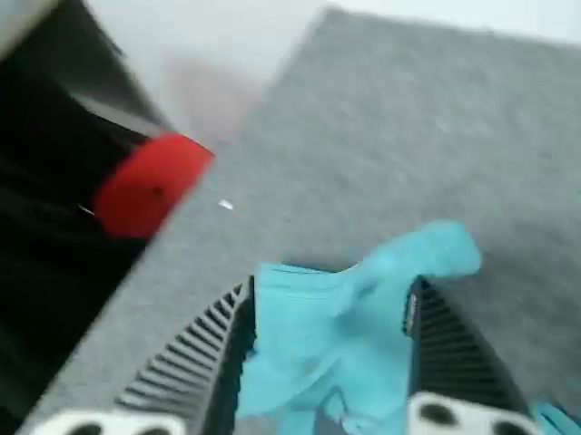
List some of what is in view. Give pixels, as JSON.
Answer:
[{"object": "teal shirt", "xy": [354, 327]}]

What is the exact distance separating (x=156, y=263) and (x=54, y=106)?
58.0cm

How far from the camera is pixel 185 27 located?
70.1cm

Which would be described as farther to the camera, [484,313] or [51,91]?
[51,91]

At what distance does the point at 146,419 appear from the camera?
0.074 meters

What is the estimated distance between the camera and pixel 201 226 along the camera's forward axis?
0.394 meters

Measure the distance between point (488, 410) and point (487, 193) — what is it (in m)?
0.290

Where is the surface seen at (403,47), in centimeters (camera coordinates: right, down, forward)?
(11.7, -17.5, 42.0)

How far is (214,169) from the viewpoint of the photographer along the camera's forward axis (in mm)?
420

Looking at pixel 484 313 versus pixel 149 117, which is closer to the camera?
pixel 484 313

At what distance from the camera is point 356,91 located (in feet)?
1.350

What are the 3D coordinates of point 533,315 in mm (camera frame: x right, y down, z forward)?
(170, 68, 286)

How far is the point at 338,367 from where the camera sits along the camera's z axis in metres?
0.267

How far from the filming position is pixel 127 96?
3.451ft

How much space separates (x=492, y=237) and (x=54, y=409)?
0.390 metres

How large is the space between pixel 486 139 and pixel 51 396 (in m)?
0.440

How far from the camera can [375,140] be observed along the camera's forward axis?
381 mm
